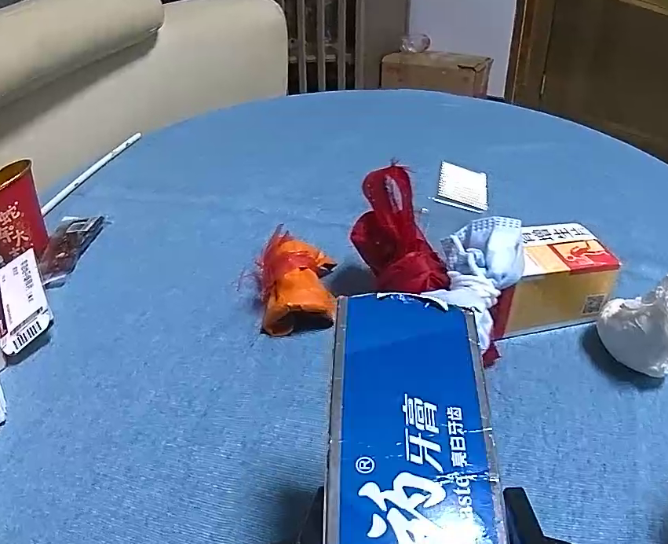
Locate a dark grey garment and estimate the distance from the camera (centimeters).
I can't see the dark grey garment here.
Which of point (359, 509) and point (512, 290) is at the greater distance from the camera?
The farther one is point (512, 290).
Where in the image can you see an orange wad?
(296, 287)
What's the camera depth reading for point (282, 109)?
65.6 cm.
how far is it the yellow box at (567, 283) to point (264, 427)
About 17.8 cm.
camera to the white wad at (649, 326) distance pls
Somewhere near 21.1 cm.
